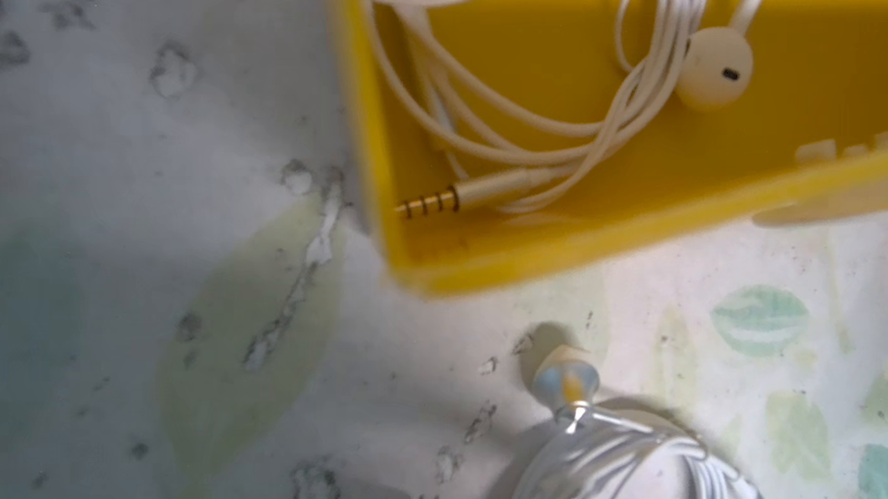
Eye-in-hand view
How wide must the gripper open to fit around the white earbud @ <715, 75> in centimetres?
Answer:
roughly 1.4 cm
From where this photo was taken, how far away is the white earbud @ <715, 75> in centimetres?
Answer:
roughly 9.2 cm
